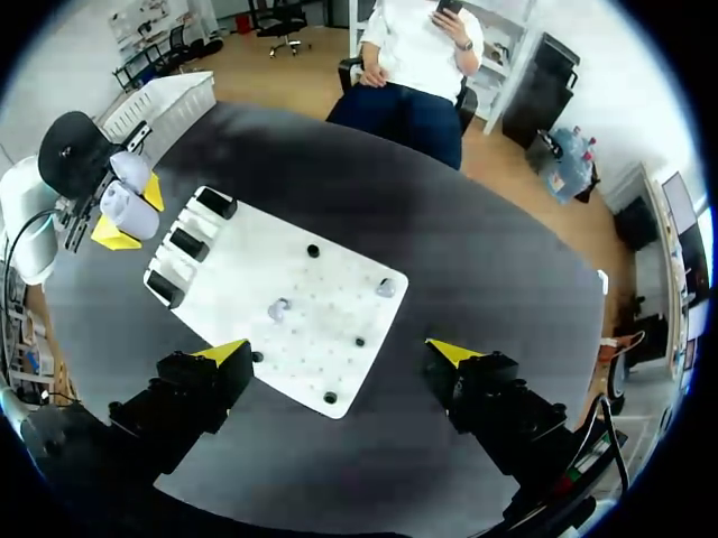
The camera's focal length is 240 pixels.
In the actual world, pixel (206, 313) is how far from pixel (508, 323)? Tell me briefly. approx 13.4 inches
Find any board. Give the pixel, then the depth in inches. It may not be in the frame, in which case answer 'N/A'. (327, 270), 9.4 inches
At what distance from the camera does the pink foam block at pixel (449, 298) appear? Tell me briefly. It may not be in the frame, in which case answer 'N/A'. N/A
